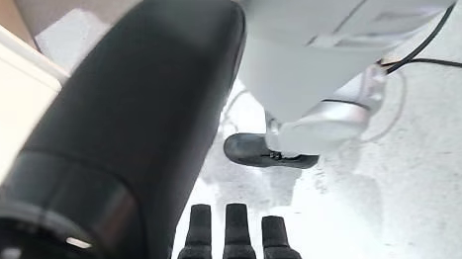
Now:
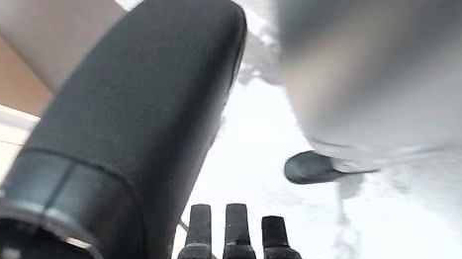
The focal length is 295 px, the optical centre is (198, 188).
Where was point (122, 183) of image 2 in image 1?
on the gripper
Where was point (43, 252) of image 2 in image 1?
on the gripper
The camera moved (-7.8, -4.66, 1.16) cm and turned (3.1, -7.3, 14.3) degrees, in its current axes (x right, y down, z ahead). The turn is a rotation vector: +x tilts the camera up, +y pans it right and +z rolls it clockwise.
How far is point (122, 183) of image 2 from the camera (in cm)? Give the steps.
Same point in image 1: it moves with the camera, so can't triangulate
Depth by eye ≈ 4.9 cm
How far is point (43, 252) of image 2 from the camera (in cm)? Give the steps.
Same point in image 1: it moves with the camera, so can't triangulate
Depth by eye ≈ 5.1 cm
